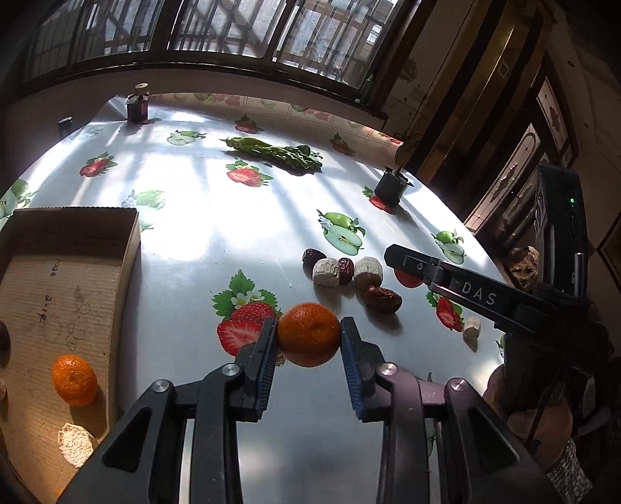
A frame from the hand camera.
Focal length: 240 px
With equal real widths, which would appear narrower in the image: the orange mandarin at (308, 334) or the small dark bottle at (137, 106)?
the small dark bottle
Compared with the orange mandarin at (308, 334), does the small dark bottle at (137, 106) have more room between it and the photo's bottom edge?
yes
After a 180-degree roll of the camera about its lens axis, is the small dark bottle at (137, 106) pictured to the left or right of the orange mandarin at (308, 334)?
right
If an ultrasonic sensor beside the lens pinged both, which echo would return last: the orange mandarin at (308, 334) or the small dark bottle at (137, 106)?
the small dark bottle
A vertical line sweeps across the photo from right to left. Which does it reach last, the orange mandarin at (308, 334) or the small dark bottle at (137, 106)?
the small dark bottle
